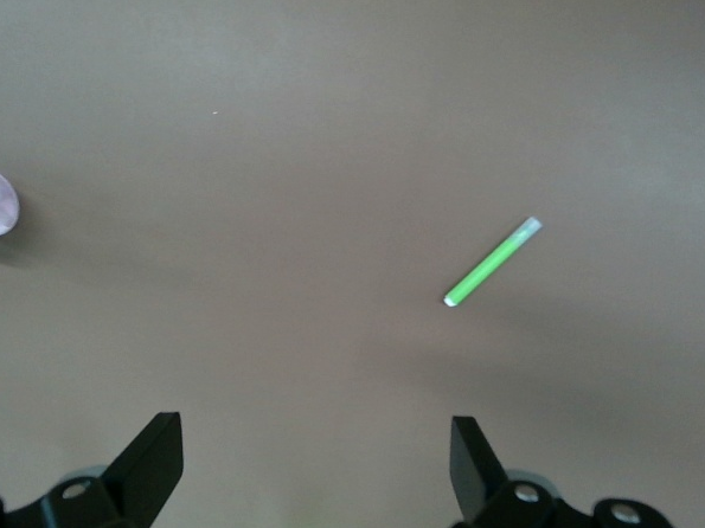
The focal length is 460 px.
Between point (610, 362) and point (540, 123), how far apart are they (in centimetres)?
28.6

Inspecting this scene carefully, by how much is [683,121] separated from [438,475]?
1.603ft

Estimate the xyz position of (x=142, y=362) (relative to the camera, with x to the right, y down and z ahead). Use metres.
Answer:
(-0.266, 0.126, 0.580)

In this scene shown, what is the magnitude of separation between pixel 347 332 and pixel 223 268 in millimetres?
165

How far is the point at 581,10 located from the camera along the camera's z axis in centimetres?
44.7

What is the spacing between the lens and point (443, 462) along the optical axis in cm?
57.8

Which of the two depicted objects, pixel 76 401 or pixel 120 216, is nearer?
pixel 120 216

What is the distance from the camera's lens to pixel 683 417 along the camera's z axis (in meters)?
0.54

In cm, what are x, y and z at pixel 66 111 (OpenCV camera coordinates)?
(-32.3, -17.3, 51.2)

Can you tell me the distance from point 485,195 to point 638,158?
6.32 inches

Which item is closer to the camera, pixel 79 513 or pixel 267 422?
pixel 79 513

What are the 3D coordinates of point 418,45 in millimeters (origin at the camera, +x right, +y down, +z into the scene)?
(68, -224, 466)

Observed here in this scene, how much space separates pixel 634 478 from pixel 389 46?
0.59 metres

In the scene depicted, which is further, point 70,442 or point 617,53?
point 70,442

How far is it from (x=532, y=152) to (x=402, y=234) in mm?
163

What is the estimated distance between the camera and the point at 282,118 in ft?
1.62

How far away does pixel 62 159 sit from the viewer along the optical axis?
0.53 meters

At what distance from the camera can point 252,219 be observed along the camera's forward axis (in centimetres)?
52.4

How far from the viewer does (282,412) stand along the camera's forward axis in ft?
1.91

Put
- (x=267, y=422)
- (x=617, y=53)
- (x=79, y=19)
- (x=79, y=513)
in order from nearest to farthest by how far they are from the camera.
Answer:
(x=79, y=513), (x=617, y=53), (x=79, y=19), (x=267, y=422)

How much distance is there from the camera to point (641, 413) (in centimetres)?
54.1

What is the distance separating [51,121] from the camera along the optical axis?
1.692 ft

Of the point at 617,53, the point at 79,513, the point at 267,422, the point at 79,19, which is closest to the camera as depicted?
the point at 79,513
